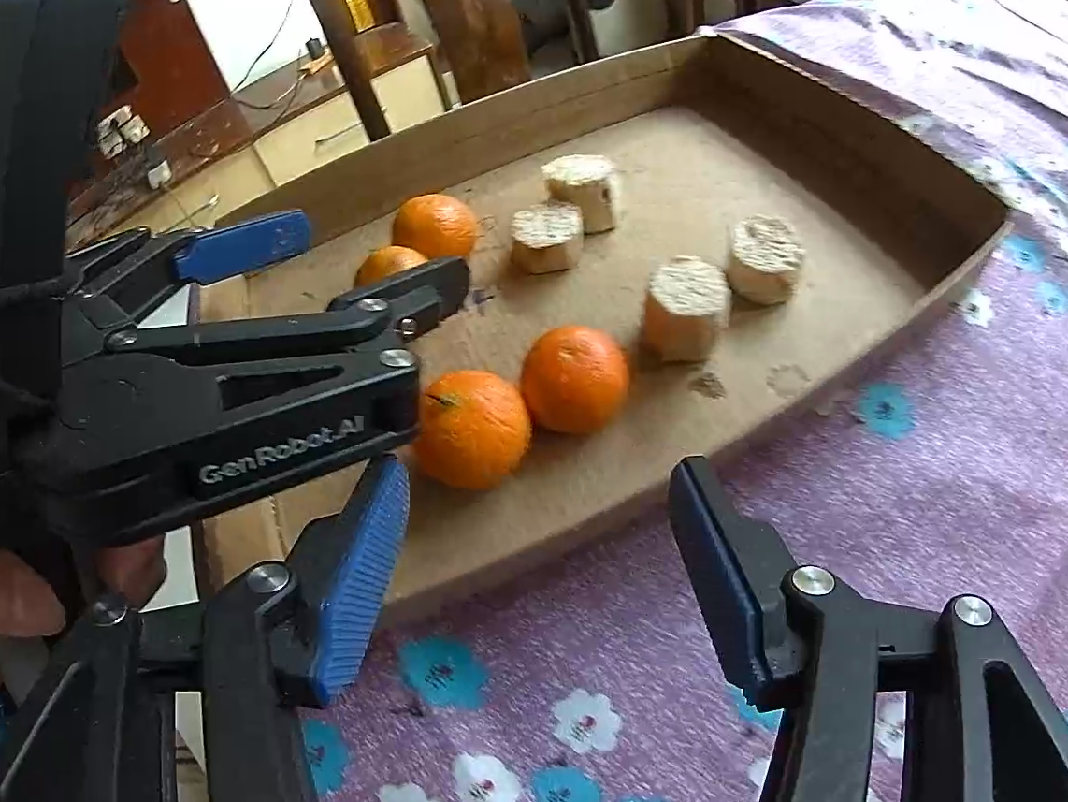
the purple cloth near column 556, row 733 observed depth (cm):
13.0
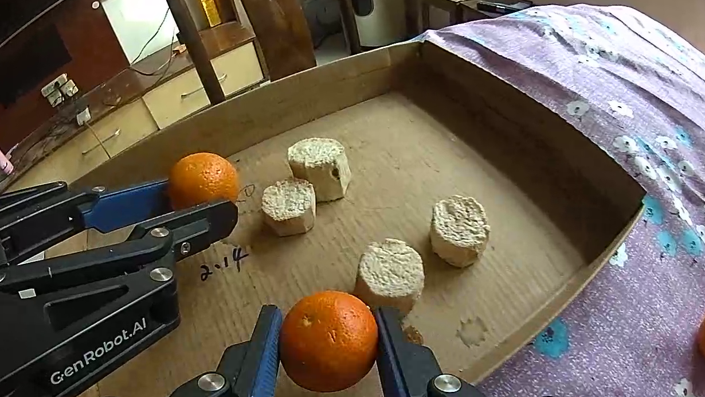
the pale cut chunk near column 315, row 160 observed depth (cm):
18.2
